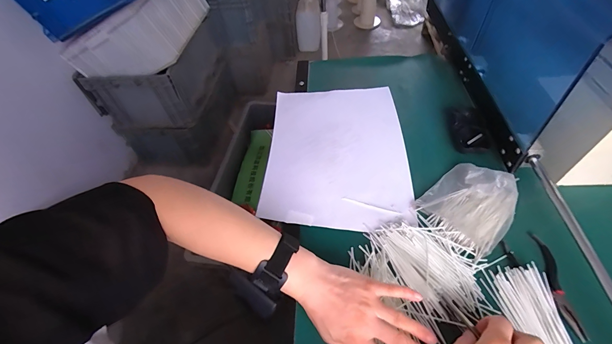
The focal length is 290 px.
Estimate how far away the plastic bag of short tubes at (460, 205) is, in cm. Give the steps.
Edges: (443, 175), (508, 230)
True span across the line of sight ≈ 12.8 cm
Span in pixels = √((508 − 443)² + (230 − 175)²) = 85 px
Depth = focal length × true span ÷ span in pixels = 290 × 12.8 ÷ 85 = 43.7 cm
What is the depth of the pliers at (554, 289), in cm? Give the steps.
Edges: (499, 243), (586, 335)
True span across the line of sight ≈ 16.1 cm
Span in pixels = √((586 − 499)² + (335 − 243)²) = 127 px
Depth = focal length × true span ÷ span in pixels = 290 × 16.1 ÷ 127 = 36.8 cm
